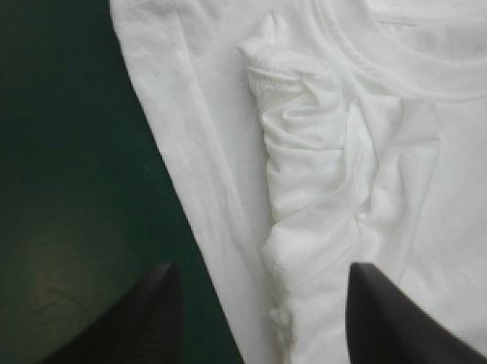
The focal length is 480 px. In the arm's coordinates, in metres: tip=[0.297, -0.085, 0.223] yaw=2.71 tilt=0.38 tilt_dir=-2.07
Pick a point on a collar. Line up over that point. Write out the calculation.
Collar: pixel (441, 61)
Where the gripper would land: (259, 232)
Offset right in the image ~ 0.103 m
Offset up in the image ~ 0.092 m
Image right, in the arm's axes = (cos(yaw), sin(yaw)) = (cos(2.71), sin(2.71)) = (-0.908, 0.418)
Image up, in the arm's axes = (-sin(yaw), cos(yaw)) = (-0.418, -0.908)
Move = offset right * image right + offset up * image up = 0.103 * (-0.908, 0.418) + 0.092 * (-0.418, -0.908) = (-0.132, -0.040) m
New position = tip + move = (0.297, -0.085) + (-0.132, -0.040) = (0.165, -0.125) m
Length of the move = sqrt((-0.132)**2 + (-0.040)**2) = 0.138 m
Lined up already (within 0.02 m)? 0.138 >= 0.02, so no
